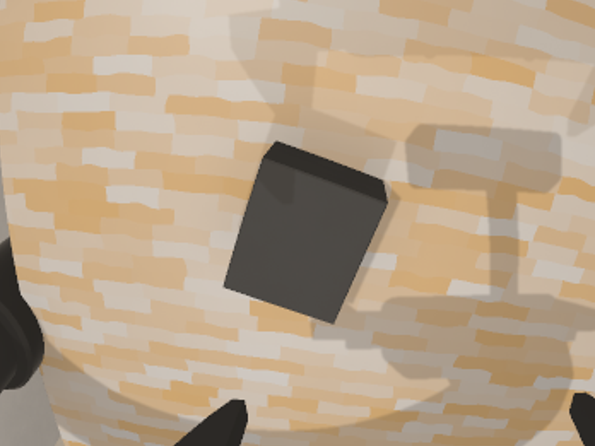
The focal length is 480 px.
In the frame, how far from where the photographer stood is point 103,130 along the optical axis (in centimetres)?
23.5

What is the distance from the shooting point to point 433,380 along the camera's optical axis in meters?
0.27

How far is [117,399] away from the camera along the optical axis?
0.998 ft

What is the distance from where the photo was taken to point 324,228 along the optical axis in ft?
0.66

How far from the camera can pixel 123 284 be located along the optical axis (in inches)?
10.54

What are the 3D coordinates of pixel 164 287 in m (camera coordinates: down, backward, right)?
(0.035, -0.265, -0.077)

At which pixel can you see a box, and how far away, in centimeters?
(305,231), 20.4 centimeters

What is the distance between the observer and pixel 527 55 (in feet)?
0.65

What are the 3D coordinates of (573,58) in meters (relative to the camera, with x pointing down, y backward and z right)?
(-0.085, -0.194, 0.129)

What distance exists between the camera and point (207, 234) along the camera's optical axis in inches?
9.86

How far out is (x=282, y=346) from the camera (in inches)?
10.69
